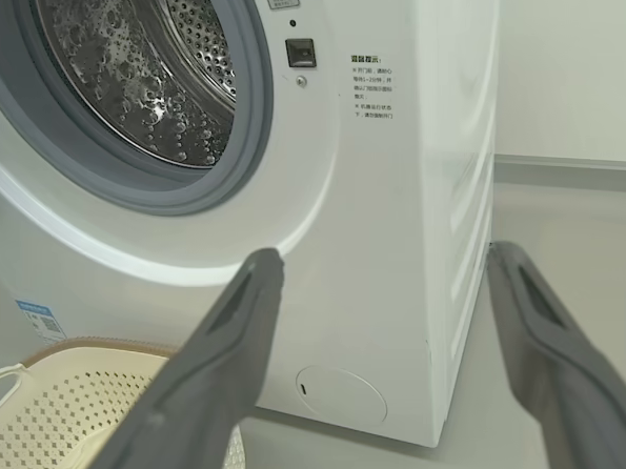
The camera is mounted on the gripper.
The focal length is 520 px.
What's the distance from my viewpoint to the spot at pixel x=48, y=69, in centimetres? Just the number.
55.4

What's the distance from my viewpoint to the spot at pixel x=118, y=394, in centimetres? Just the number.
67.7

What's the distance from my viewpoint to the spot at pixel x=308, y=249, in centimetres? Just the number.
47.0

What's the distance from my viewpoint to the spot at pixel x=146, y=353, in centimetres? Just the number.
63.3

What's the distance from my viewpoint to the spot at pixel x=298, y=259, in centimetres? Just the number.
48.2

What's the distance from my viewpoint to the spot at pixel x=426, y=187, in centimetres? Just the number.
39.1

